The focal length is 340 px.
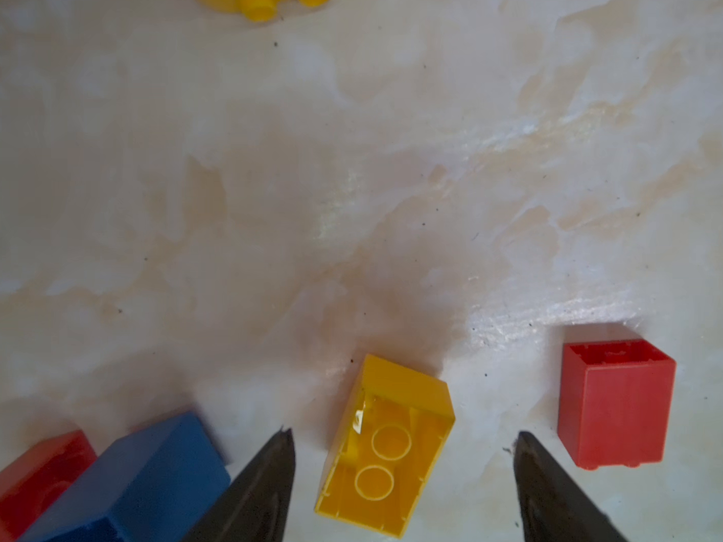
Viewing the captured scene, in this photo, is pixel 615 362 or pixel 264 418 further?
pixel 264 418

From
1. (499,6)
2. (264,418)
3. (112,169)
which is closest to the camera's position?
(499,6)

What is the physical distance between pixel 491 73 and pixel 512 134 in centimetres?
1.9

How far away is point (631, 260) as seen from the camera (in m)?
0.112

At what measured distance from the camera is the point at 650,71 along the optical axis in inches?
3.77

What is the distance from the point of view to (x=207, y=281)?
129 mm

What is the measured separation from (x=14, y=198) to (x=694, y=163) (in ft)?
0.746

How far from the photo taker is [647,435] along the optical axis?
0.370ft

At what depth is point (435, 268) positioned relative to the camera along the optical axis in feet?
0.393

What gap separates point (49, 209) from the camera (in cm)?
12.6

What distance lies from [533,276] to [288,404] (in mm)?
103

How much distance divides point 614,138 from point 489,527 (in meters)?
0.154

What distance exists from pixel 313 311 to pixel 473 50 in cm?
9.7

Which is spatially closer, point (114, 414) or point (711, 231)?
point (711, 231)

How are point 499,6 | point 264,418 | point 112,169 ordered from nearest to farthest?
1. point 499,6
2. point 112,169
3. point 264,418

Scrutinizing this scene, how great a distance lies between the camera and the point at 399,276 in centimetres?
12.2

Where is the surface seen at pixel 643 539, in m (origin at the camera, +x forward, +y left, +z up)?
(0.143, -0.125, -0.111)

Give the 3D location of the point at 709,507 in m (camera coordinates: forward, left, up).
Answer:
(0.136, -0.151, -0.096)

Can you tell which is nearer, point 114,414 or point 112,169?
point 112,169

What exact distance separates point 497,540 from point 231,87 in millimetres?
196

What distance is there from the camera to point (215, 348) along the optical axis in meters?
0.135

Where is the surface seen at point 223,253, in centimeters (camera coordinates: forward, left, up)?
(12.5, 4.7, 0.6)

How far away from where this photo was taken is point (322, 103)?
10.9 cm
